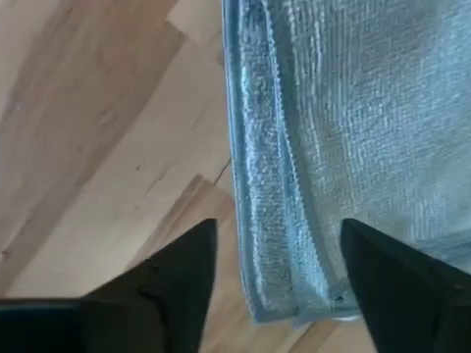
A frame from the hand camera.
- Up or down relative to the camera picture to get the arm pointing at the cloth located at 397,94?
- Go up to aim at the cloth.
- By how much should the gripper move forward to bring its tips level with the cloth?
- Approx. 46 millimeters.
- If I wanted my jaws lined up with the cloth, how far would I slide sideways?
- Maybe 52 millimeters to the right.
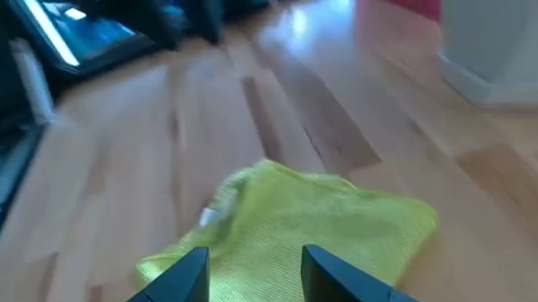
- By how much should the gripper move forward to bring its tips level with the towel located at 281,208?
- Approx. 157 millimeters.
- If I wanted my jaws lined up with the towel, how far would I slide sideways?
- Maybe 31 millimeters to the right.
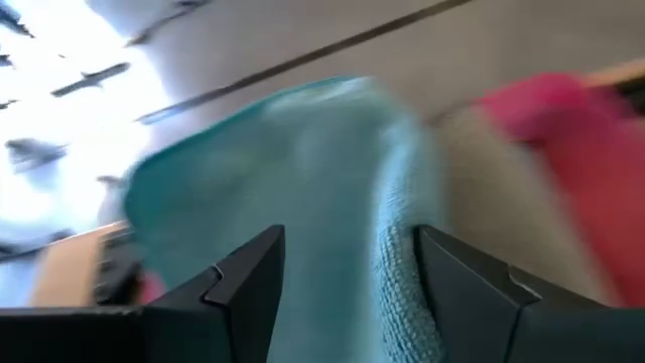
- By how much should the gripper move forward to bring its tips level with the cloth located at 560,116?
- Approx. 85 millimeters.
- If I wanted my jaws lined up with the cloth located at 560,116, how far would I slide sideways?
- Maybe 121 millimeters to the right.
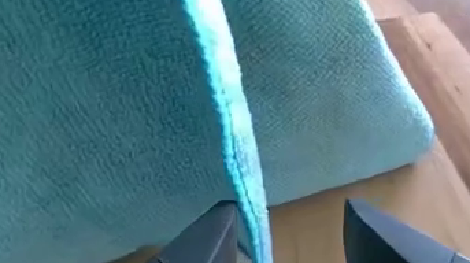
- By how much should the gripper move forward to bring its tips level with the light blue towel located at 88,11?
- Approx. 29 millimeters.
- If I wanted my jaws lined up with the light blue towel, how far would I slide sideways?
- Maybe 55 millimeters to the left.
